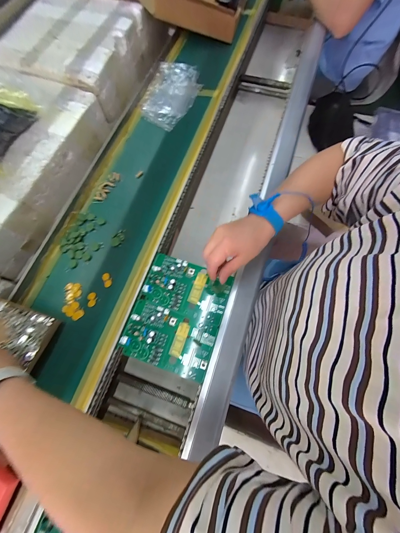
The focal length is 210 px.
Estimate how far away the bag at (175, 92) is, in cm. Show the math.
Opposite edges: (187, 64), (154, 124)
Physical size ≈ 17.8 cm
Size in pixels = √((187 - 154)² + (124 - 64)²) = 68 px
Distance = focal length · physical size / size in pixels = 210 · 17.8 / 68 = 55.0 cm
